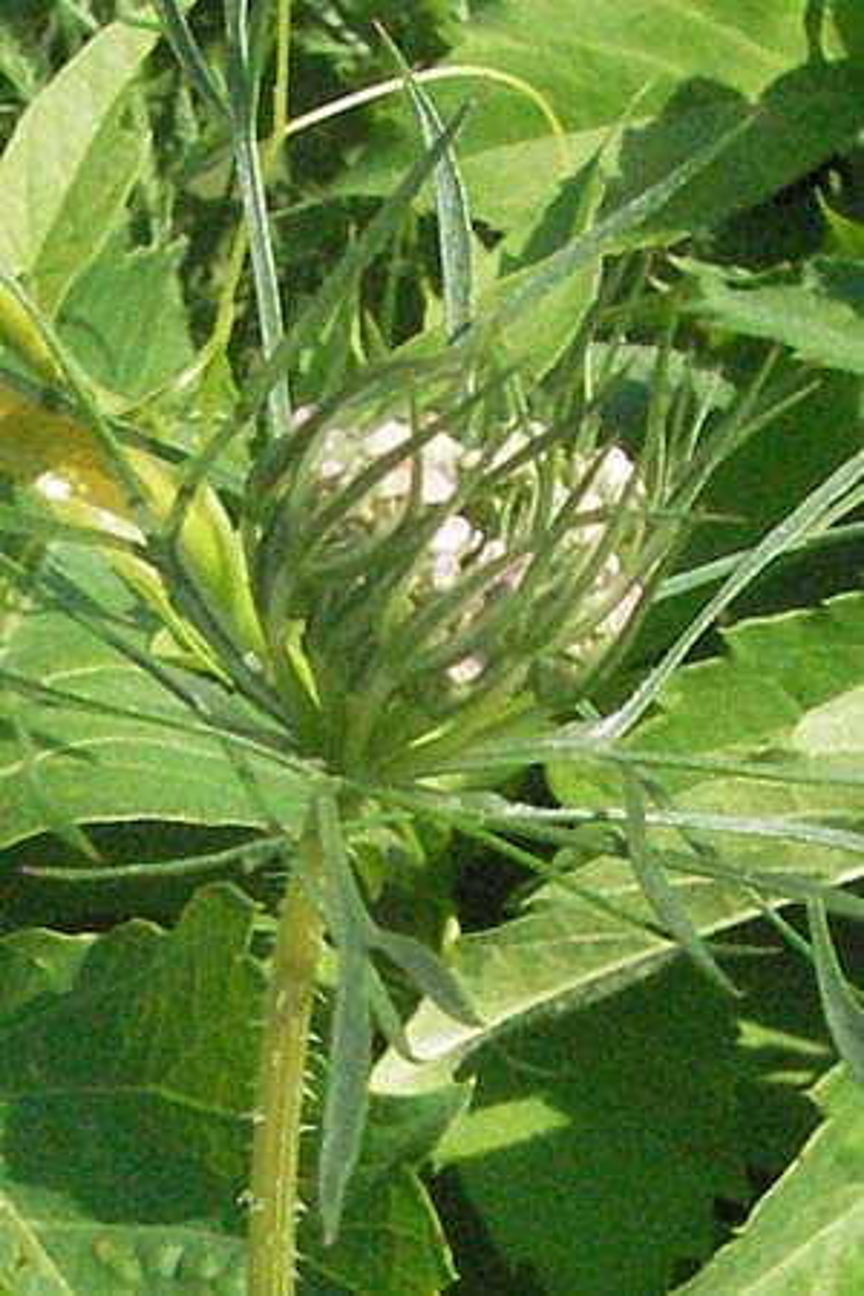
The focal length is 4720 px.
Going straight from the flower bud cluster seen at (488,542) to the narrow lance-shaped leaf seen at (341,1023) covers 50 mm.
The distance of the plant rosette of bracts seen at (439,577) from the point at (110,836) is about 150 mm.
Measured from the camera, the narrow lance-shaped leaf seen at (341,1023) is 337 mm away.
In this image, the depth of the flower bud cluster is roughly 371 mm.
